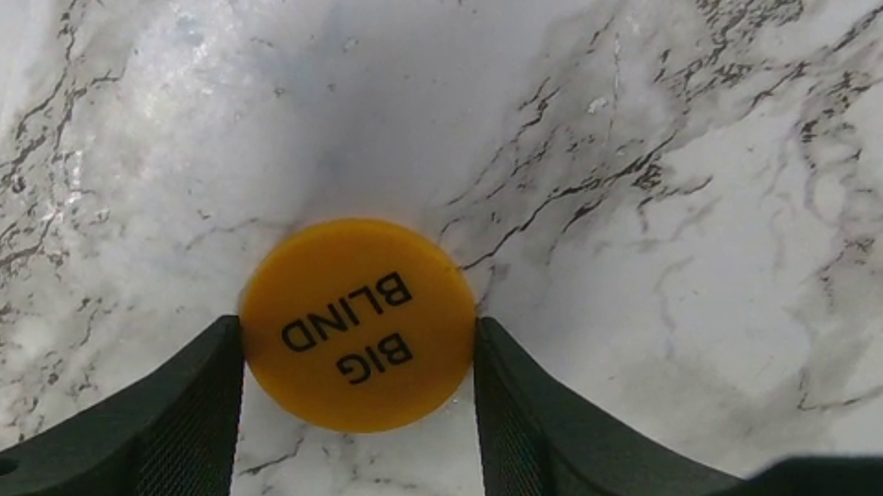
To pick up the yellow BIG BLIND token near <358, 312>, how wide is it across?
4.6cm
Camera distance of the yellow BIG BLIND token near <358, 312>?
14.4cm
